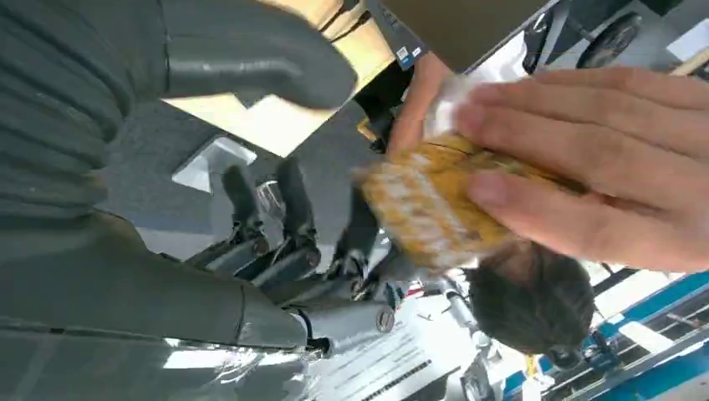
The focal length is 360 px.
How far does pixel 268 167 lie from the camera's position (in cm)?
221.3
